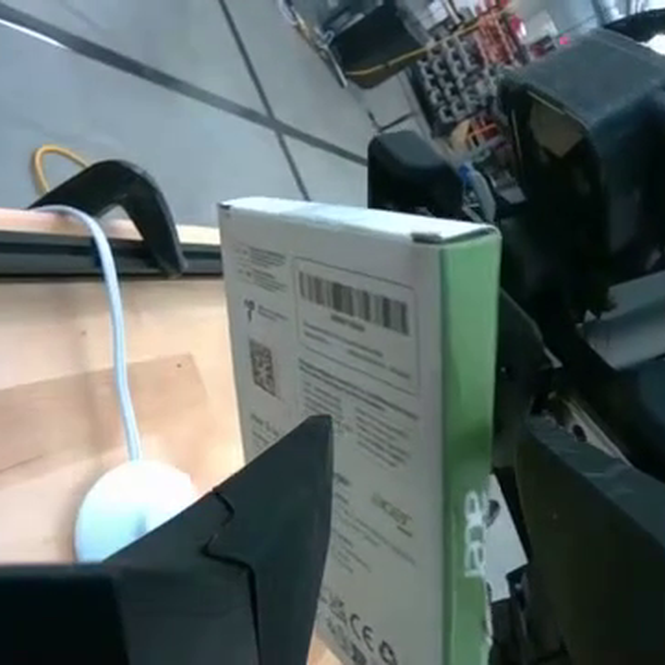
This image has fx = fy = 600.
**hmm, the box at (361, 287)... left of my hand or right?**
left

